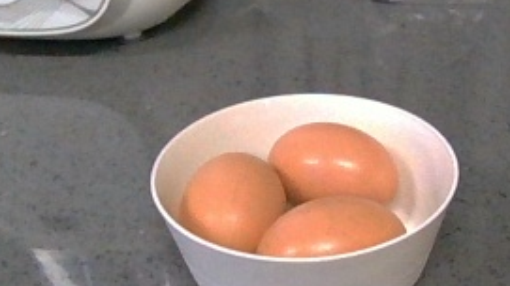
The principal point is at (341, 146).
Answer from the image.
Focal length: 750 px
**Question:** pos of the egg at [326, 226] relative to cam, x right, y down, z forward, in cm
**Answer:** -0.6, 2.8, 26.5

